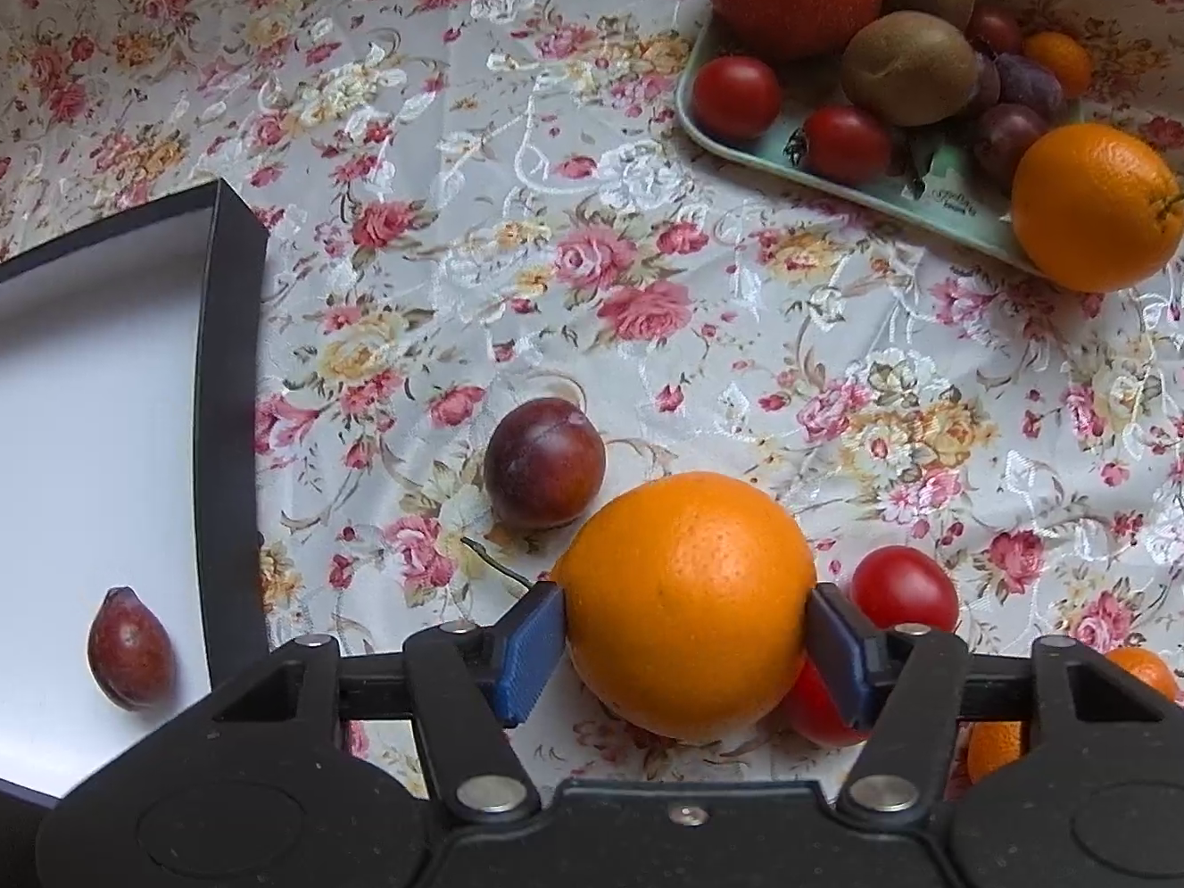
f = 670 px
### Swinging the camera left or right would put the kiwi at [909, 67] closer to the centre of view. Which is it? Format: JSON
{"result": "right"}

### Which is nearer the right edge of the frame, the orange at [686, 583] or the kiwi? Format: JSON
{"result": "the kiwi"}

